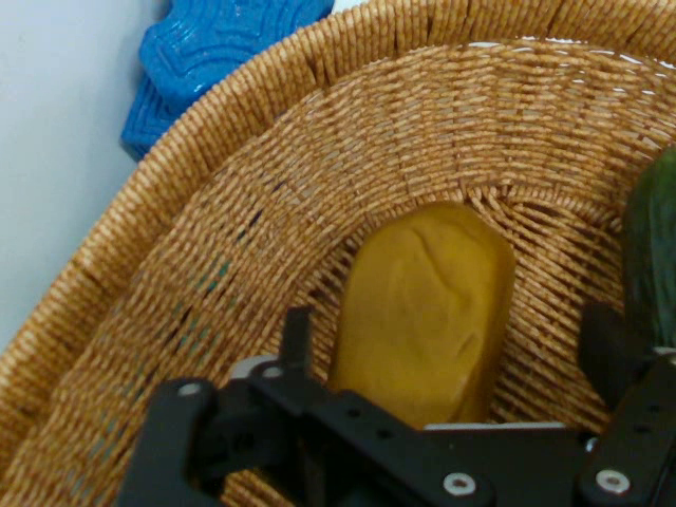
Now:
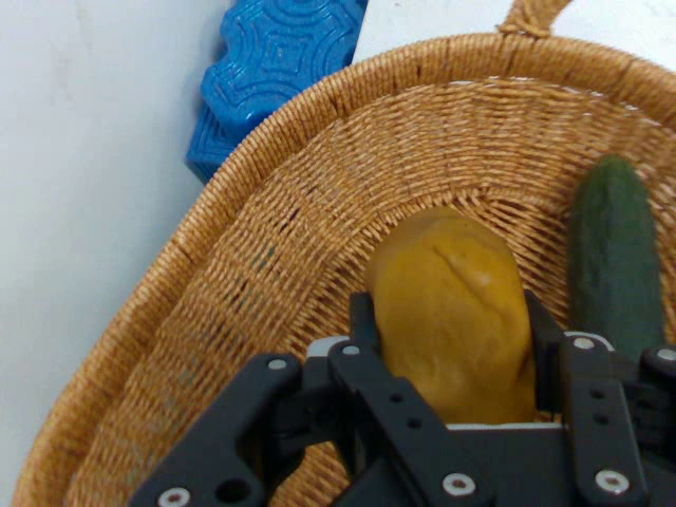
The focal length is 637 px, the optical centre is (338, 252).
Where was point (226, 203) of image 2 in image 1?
[157, 205]
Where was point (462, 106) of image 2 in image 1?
[481, 77]
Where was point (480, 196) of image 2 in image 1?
[499, 198]
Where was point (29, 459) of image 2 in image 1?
out of view
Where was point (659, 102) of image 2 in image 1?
out of view
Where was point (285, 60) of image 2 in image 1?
[244, 21]
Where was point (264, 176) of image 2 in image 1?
[213, 168]
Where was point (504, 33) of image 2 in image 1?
out of view
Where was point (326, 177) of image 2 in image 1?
[299, 170]
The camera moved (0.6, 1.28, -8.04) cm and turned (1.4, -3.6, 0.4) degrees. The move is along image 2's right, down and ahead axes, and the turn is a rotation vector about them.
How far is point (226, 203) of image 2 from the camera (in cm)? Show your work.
In image 1: (157, 205)
Lens distortion: small
Corrected for the turn = (157, 205) rotated by (-1.4, 3.6, -0.4) degrees = (200, 222)
Shift in x = 200 − 226 = -26 px
Pixels from centre = 200 − 338 = -138 px
Depth = (focal length × move right − pixels from centre × move ahead) ÷ shift = (637 × 0.6 − (-138) × (-8.04)) ÷ (-26) = (382.2 − 1109.52) ÷ (-26) = -727.32 ÷ (-26) = 28.0 cm
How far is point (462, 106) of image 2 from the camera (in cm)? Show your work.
In image 1: (481, 77)
Lens distortion: small
Corrected for the turn = (481, 77) rotated by (-1.4, 3.6, -0.4) degrees = (521, 90)
Shift in x = 521 − 462 = 59 px
Pixels from centre = 521 − 338 = 183 px
Depth = (focal length × move right − pixels from centre × move ahead) ÷ shift = (637 × 0.6 − 183 × (-8.04)) ÷ 59 = (382.2 − (-1471.32)) ÷ 59 = 1853.52 ÷ 59 = 31.4 cm
